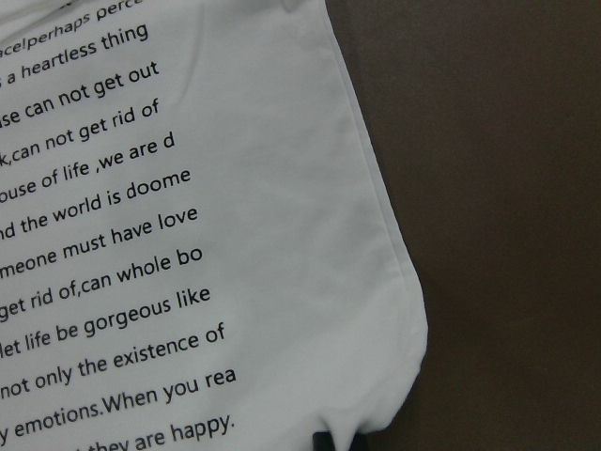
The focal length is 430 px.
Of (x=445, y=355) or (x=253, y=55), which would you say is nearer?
(x=445, y=355)

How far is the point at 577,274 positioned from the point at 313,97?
0.529 ft

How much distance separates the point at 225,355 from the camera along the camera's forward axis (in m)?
0.229

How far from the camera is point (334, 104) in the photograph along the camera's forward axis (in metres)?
0.236

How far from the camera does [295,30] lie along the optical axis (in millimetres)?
244

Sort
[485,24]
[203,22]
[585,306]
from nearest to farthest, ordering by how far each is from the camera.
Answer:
[585,306] → [485,24] → [203,22]

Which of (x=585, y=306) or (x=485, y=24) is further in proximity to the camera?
(x=485, y=24)

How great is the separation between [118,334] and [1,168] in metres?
0.126

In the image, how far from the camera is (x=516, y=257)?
0.215 m

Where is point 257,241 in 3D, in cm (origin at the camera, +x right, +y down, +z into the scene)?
(-2.4, 1.0, 23.4)

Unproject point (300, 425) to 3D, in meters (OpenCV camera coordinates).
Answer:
(-0.001, 0.099, 0.215)

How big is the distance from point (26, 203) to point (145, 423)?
14.4 centimetres

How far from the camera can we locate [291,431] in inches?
8.46

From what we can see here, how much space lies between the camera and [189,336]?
0.761 ft

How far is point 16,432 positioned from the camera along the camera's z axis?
23.8cm

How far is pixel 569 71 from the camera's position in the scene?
0.221m

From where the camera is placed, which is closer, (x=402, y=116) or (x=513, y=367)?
(x=513, y=367)

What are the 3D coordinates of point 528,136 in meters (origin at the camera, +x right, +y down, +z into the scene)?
(0.115, -0.044, 0.221)

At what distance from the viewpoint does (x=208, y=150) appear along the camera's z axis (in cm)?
24.3

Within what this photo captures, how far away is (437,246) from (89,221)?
7.58 inches

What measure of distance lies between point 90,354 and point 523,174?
24.8 centimetres

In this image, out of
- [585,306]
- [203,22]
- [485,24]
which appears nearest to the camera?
[585,306]

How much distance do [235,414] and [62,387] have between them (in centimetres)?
9.8
